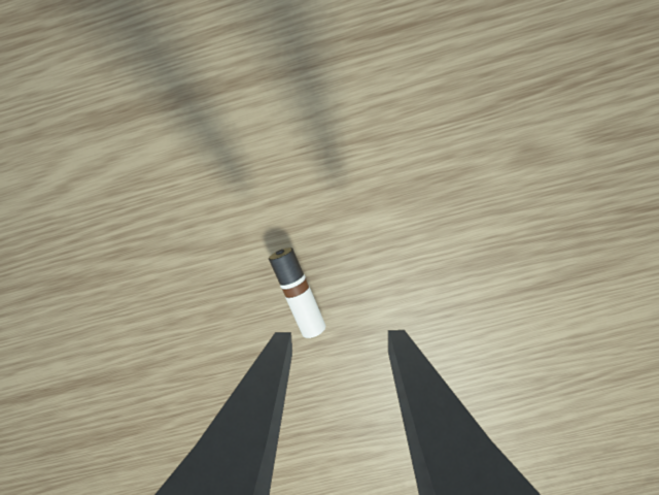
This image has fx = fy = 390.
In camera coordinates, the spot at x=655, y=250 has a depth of 8.4 inches.
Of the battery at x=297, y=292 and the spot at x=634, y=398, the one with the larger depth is the spot at x=634, y=398.
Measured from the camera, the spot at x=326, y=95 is 7.3 inches away.
